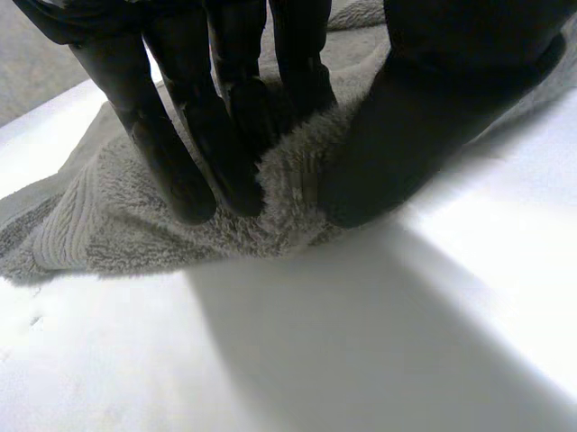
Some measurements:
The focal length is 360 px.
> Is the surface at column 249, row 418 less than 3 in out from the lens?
No.
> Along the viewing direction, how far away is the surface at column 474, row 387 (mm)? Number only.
96
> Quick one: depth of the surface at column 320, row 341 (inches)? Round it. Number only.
5
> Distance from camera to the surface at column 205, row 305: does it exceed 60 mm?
Yes.
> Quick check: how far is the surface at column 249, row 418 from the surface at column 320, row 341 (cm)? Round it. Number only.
3
